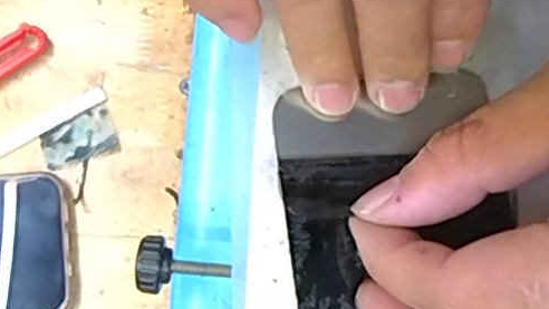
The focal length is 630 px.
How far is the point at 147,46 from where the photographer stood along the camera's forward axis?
1.124 feet

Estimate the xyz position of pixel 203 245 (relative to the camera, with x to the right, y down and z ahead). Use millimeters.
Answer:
(-28, 35, 245)

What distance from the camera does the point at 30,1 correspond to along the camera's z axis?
0.34 meters

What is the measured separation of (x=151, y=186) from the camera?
0.33 m

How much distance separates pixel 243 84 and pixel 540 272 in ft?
0.47

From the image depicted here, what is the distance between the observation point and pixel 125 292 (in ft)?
1.04

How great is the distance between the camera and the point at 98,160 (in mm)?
327

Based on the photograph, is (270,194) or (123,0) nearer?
(270,194)

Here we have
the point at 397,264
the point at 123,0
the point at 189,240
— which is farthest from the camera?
the point at 123,0

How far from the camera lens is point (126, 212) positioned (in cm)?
32.5

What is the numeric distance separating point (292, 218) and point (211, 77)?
8.9 centimetres

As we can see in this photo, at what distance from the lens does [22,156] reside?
12.73 inches

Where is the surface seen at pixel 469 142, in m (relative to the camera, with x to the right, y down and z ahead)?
(0.049, -0.003, 0.168)

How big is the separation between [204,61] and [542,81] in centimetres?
13.7

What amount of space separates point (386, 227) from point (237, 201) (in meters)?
0.08

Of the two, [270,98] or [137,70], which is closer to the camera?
[270,98]

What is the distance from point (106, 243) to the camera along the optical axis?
1.050ft

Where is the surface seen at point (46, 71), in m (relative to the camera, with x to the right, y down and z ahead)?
(-0.125, -0.045, 0.335)

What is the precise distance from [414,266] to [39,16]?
10.36 inches

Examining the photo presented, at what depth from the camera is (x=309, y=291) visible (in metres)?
0.19

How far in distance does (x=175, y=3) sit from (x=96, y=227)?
130 mm

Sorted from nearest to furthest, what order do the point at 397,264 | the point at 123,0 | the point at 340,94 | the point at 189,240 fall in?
1. the point at 397,264
2. the point at 340,94
3. the point at 189,240
4. the point at 123,0

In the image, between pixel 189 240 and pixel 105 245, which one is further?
pixel 105 245
